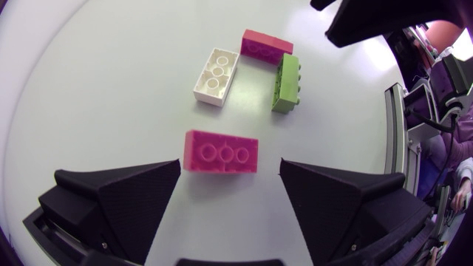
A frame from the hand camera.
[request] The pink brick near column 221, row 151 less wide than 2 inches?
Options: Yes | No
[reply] Yes
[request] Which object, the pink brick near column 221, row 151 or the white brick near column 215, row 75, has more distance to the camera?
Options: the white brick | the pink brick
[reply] the white brick
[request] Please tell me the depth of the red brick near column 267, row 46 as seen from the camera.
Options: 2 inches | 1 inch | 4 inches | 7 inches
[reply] 7 inches
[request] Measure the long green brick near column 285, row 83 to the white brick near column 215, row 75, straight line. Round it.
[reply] 3 inches
